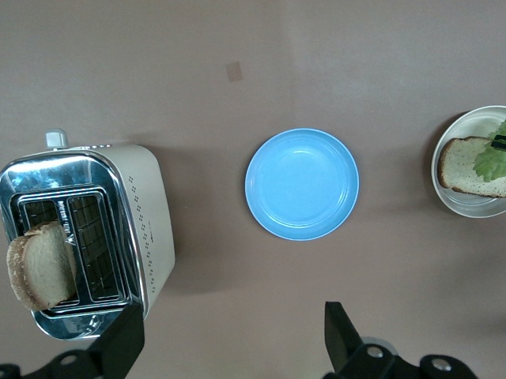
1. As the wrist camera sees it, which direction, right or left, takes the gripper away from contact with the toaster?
right
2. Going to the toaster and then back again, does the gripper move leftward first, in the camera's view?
yes
